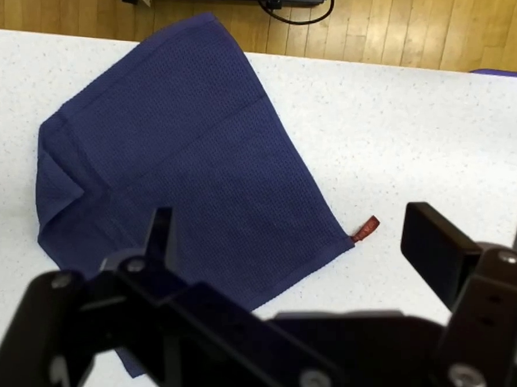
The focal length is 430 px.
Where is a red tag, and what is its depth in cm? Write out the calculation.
Pixel: (365, 229)
Opposite edges: (352, 241), (377, 219)
Span in the image = √((377 − 352)² + (241 − 219)²) = 33 px
True span ≈ 3.9 cm
Depth = focal length × true span ÷ span in the image = 430 × 3.9 ÷ 33 = 50.8 cm
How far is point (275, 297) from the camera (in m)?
0.548
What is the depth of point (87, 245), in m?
0.532
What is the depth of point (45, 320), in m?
0.094
